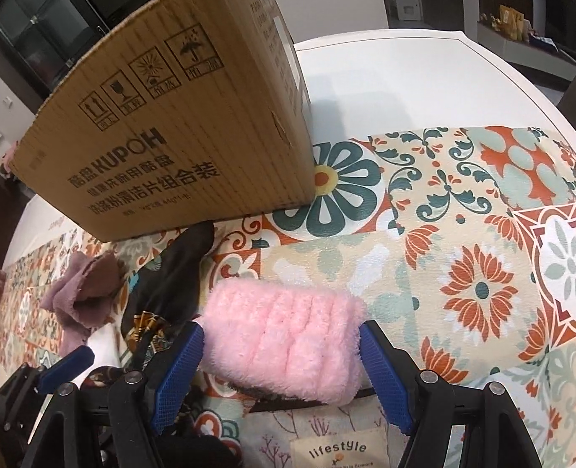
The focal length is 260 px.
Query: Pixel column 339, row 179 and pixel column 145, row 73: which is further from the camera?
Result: Pixel column 339, row 179.
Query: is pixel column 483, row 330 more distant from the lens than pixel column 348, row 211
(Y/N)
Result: N.
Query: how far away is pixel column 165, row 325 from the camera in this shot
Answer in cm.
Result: 14.4cm.
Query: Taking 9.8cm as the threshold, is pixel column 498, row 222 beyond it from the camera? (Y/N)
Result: Y.
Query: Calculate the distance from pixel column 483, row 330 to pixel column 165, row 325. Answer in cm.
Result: 19.2cm.
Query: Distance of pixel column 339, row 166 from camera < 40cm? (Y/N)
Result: Y.
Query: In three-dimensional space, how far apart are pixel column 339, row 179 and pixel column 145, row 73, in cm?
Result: 14.4cm.
